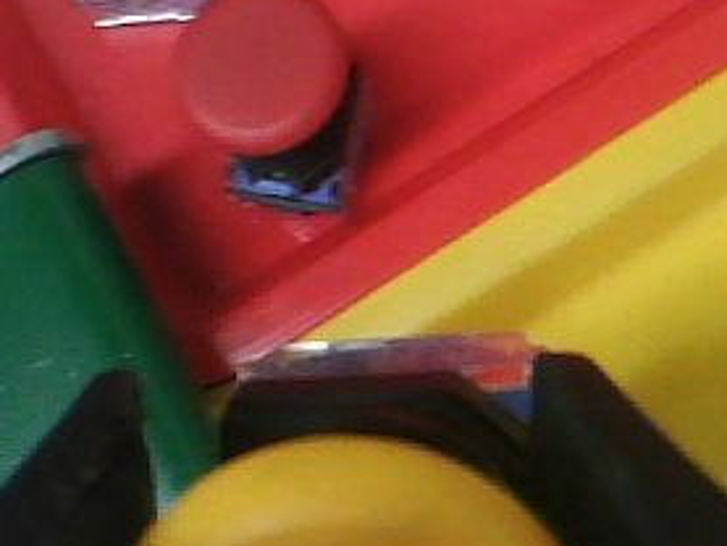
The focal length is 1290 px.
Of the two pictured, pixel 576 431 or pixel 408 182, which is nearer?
pixel 576 431

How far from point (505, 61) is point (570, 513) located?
25.3 cm

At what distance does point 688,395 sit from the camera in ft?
1.061

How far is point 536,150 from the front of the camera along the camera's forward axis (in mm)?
304

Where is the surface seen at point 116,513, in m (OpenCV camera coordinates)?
(-0.018, 0.017, 0.095)

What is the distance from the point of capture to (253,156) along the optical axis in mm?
271

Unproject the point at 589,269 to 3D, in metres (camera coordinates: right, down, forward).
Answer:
(0.055, -0.001, 0.321)

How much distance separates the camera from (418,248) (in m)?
0.303

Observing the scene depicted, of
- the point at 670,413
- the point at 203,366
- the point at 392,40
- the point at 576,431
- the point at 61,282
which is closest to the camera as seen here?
the point at 576,431

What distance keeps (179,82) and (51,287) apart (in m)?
0.050

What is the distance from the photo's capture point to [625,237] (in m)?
0.317

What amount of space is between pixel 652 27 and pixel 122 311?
160 millimetres

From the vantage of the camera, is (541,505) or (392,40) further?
(392,40)

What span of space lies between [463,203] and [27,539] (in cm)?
22.4

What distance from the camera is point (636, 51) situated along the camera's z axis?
1.054ft

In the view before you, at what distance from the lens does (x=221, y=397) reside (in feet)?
0.986

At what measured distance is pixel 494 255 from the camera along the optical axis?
11.85 inches

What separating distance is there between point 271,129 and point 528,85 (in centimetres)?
9.9

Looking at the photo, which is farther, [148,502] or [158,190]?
[158,190]

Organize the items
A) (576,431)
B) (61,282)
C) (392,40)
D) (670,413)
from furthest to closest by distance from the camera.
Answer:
(392,40) > (670,413) > (61,282) > (576,431)

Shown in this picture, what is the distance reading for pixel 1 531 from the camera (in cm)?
8.7

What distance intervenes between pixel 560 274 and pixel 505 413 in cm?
20.3

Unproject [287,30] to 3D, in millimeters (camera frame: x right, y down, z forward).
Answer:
(-16, -51, 267)
